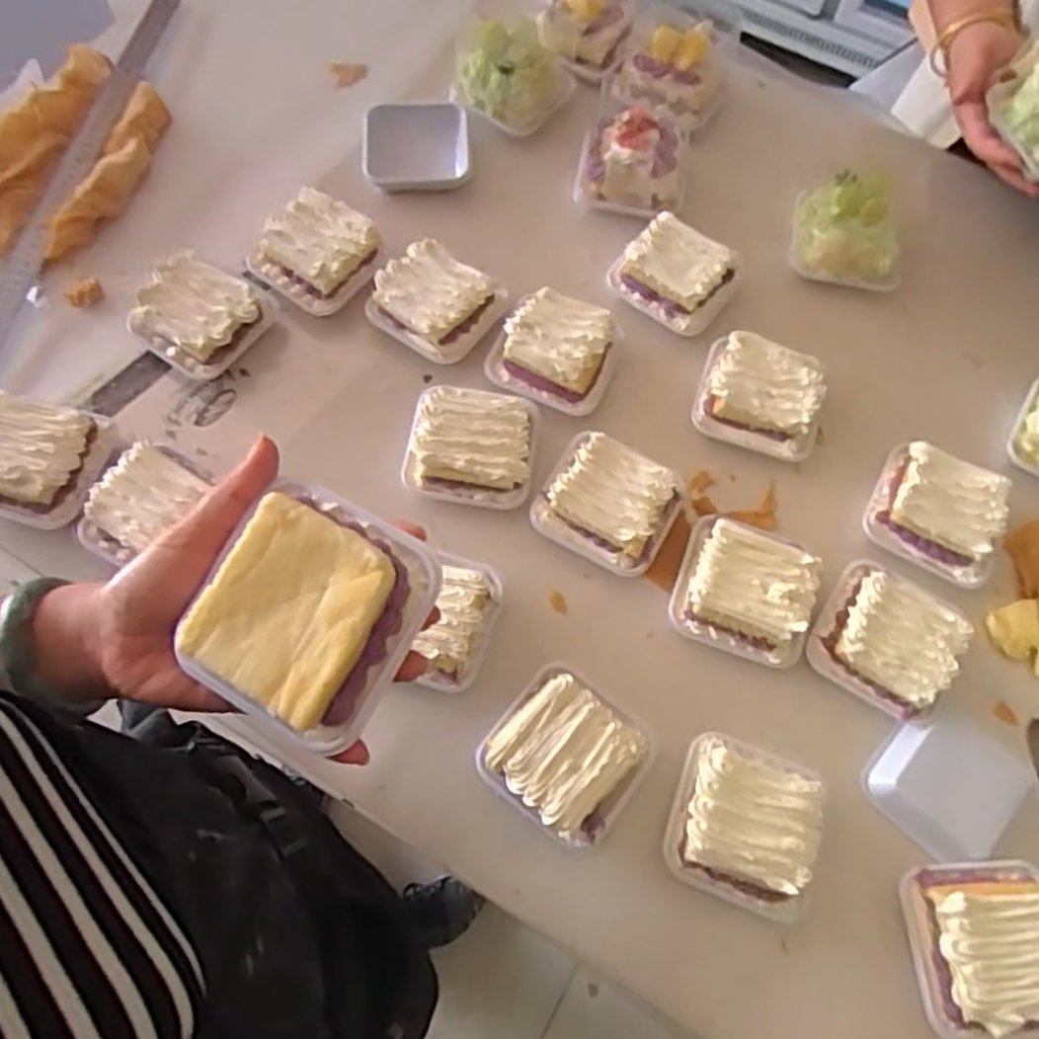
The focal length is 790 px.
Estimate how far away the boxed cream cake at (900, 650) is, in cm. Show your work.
Endpoints: (824, 607), (953, 680)
True span: about 10.7 cm
Span in the image = sqrt((953 - 824)^2 + (680 - 607)^2) = 148 px
Distance = focal length * true span / span in the image = 790 * 10.7 / 148 = 57.1 cm
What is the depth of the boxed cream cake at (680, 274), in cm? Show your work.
Endpoints: (628, 243), (723, 306)
True span: about 9.7 cm
Span in the image = sqrt((723 - 628)^2 + (306 - 243)^2) = 114 px
Distance = focal length * true span / span in the image = 790 * 9.7 / 114 = 67.2 cm
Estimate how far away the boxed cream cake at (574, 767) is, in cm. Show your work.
Endpoints: (506, 711), (623, 806)
True span: about 10.1 cm
Span in the image = sqrt((623 - 506)^2 + (806 - 711)^2) = 151 px
Distance = focal length * true span / span in the image = 790 * 10.1 / 151 = 52.8 cm
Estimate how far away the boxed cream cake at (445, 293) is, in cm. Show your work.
Endpoints: (378, 269), (481, 338)
True span: about 10.4 cm
Span in the image = sqrt((481 - 378)^2 + (338 - 269)^2) = 124 px
Distance = focal length * true span / span in the image = 790 * 10.4 / 124 = 66.3 cm
